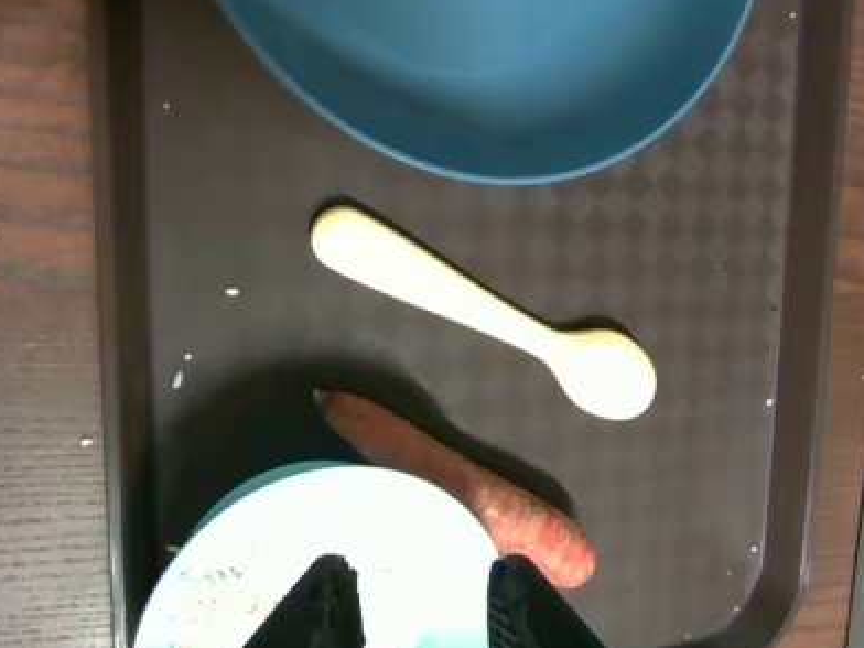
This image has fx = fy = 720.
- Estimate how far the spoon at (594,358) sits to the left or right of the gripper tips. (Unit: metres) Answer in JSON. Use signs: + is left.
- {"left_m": -0.072}
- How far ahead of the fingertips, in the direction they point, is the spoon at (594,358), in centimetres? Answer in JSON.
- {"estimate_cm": 18.4}
